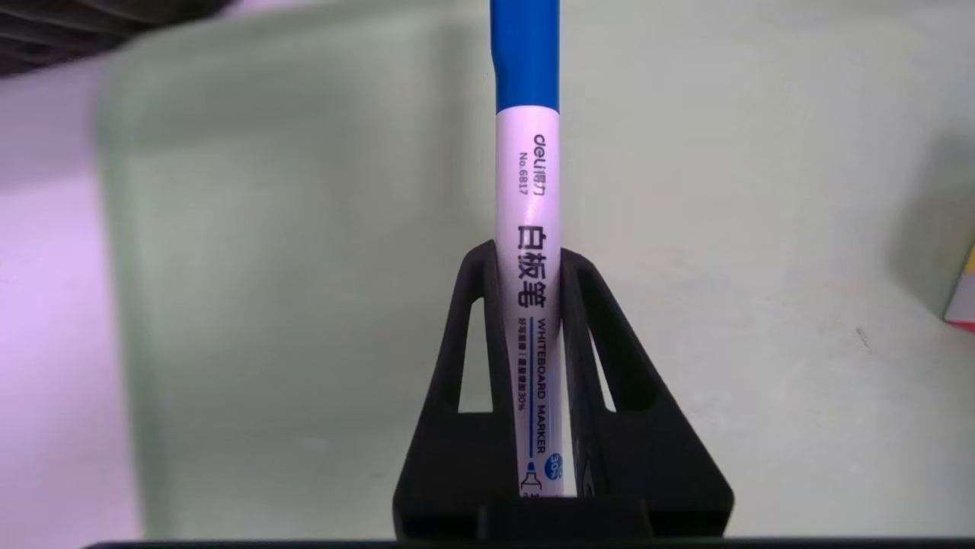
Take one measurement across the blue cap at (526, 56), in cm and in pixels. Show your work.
Actual span ≈ 1.7 cm
Edges: (492, 56), (558, 56)
Span in pixels = 558 - 492 = 66 px
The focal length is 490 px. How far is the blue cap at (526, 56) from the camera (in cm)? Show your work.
Distance from the camera = focal length * actual span / span in pixels = 490 * 1.7 / 66 = 12.6 cm
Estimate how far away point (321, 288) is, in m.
0.191
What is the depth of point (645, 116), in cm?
18.2
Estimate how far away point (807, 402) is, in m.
0.174
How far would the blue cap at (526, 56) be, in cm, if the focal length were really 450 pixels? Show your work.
Distance from the camera = focal length * actual span / span in pixels = 450 * 1.7 / 66 = 11.6 cm
